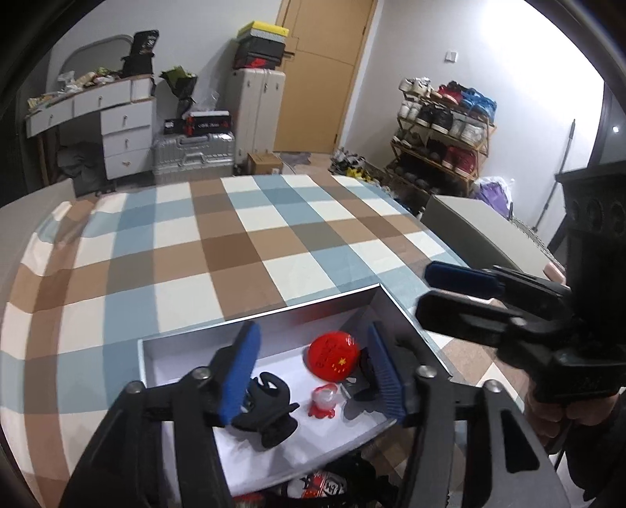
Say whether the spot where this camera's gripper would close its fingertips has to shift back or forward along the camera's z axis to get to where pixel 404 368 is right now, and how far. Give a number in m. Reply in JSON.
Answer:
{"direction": "back", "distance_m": 0.055}

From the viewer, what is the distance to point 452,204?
478 millimetres

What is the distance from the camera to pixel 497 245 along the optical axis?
376mm

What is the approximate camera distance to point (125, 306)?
0.186 meters

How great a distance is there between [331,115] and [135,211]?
2.265m

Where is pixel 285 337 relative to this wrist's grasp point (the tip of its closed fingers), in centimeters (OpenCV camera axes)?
(-2.2, 1.9, 4.8)

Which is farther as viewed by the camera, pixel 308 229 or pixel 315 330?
pixel 308 229

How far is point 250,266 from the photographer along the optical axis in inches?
10.61

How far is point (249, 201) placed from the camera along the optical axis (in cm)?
38.2

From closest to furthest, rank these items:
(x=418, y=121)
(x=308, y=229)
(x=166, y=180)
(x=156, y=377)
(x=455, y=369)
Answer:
(x=156, y=377) < (x=455, y=369) < (x=308, y=229) < (x=166, y=180) < (x=418, y=121)

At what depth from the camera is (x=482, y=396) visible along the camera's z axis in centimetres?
5.6

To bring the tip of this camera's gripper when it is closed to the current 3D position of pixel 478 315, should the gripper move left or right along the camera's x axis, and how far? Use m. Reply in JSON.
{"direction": "right", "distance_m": 0.072}

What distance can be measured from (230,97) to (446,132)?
143.4 cm

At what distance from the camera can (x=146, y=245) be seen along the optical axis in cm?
25.6

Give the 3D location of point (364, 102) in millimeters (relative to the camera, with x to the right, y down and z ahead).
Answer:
(498, -1606, 1913)

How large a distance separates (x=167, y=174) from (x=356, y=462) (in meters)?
1.396

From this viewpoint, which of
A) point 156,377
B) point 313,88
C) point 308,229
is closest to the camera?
point 156,377

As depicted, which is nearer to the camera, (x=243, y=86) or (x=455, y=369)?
(x=455, y=369)

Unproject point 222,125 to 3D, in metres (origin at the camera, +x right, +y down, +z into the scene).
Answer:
(-0.494, -0.770, 1.079)

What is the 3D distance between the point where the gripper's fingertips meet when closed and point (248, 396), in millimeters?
65

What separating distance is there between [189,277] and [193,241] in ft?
0.215

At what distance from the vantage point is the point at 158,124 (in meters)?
1.207

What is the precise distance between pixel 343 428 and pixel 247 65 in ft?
5.829

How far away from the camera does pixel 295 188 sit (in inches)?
17.86

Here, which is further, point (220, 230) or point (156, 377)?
point (220, 230)

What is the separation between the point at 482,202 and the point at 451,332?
2.527 feet

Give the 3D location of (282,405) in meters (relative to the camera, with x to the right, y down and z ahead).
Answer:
(-0.020, 0.087, 0.133)
